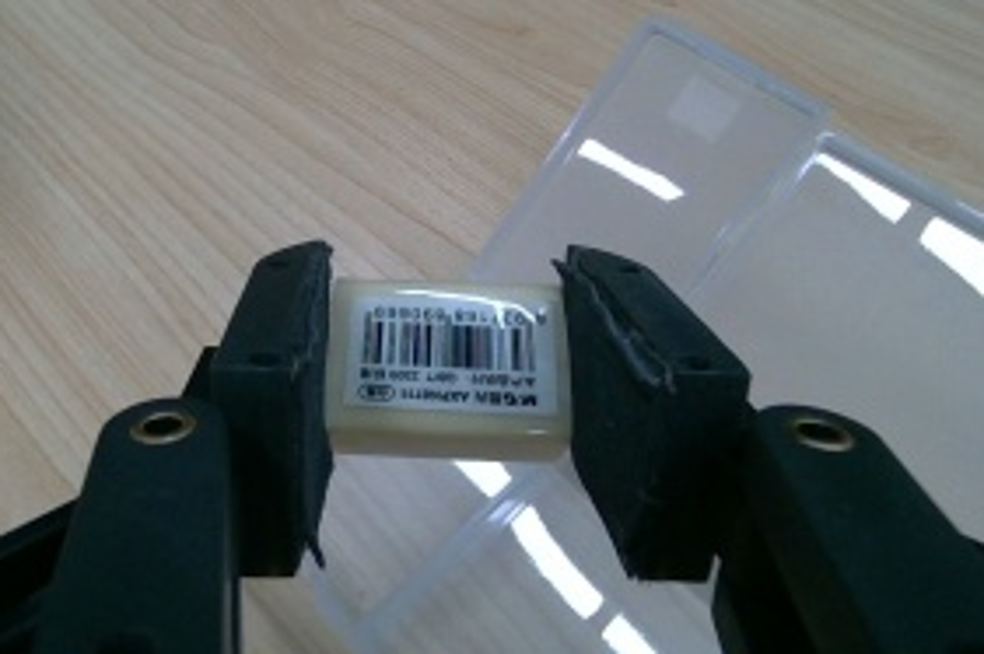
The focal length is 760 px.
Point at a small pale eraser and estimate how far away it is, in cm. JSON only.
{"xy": [449, 368], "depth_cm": 9.5}
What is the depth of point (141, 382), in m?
0.183
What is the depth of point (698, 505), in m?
0.076
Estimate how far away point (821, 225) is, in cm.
22.6
